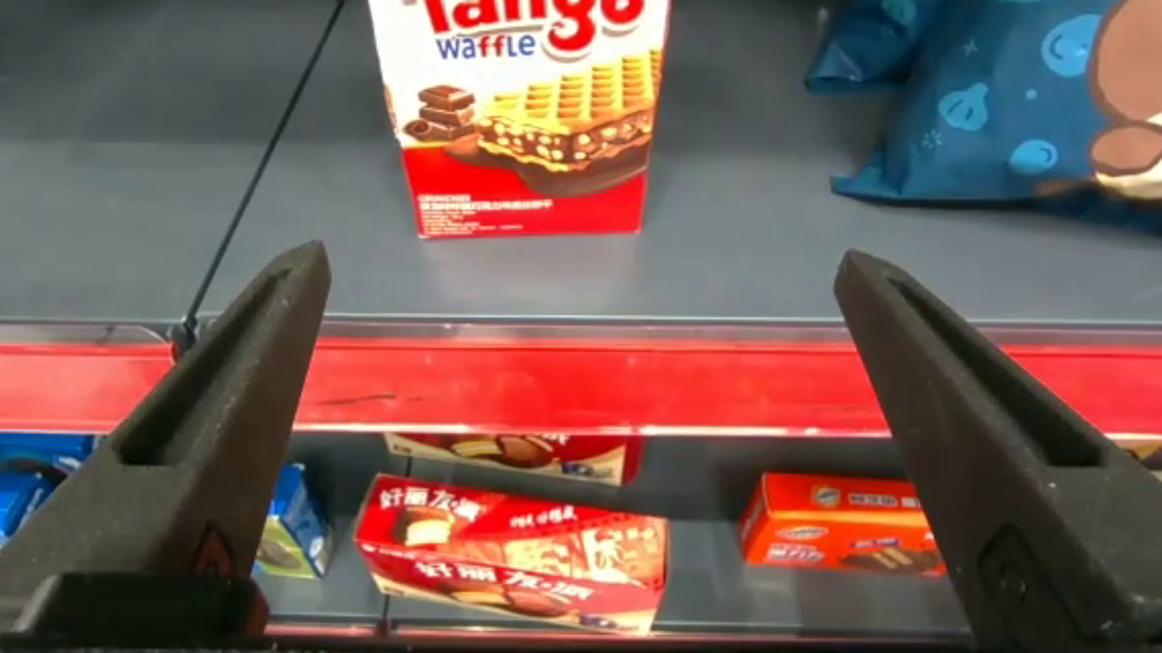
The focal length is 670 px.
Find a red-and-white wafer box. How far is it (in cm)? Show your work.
Position in the image: (524, 74)
Edge pixels: (383, 79), (660, 79)
Span in the image = 660 - 383 = 277 px
Real span ≈ 9.4 cm
Distance from the camera = focal length · real span / span in the image = 670 · 9.4 / 277 = 22.7 cm
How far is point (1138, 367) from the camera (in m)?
0.241
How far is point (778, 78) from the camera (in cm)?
35.9
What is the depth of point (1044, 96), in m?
0.234
